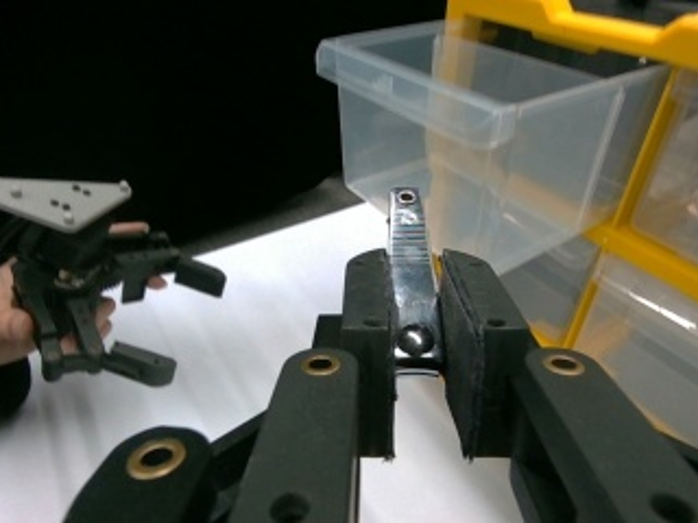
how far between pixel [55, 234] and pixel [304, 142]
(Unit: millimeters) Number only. 1386
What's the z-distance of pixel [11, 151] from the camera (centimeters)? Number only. 119.9
